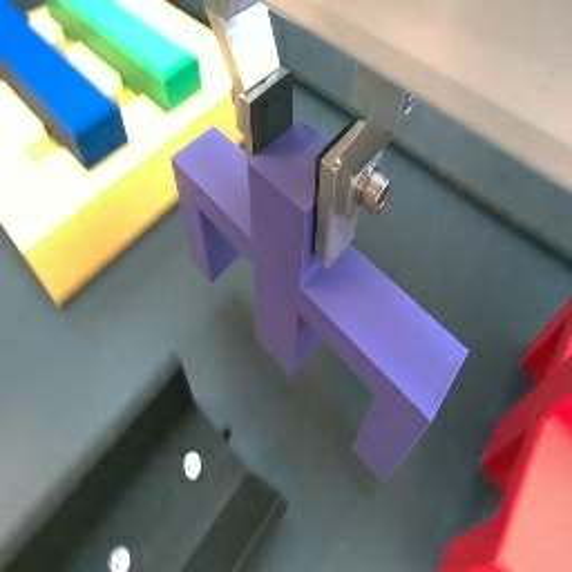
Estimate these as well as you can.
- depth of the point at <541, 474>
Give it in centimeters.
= 15.5
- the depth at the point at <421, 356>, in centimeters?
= 14.1
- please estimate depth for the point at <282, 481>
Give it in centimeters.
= 21.5
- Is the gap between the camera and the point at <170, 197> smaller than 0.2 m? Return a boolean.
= false
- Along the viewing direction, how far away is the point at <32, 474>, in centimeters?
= 21.3
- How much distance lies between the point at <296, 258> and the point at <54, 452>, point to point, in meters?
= 0.189
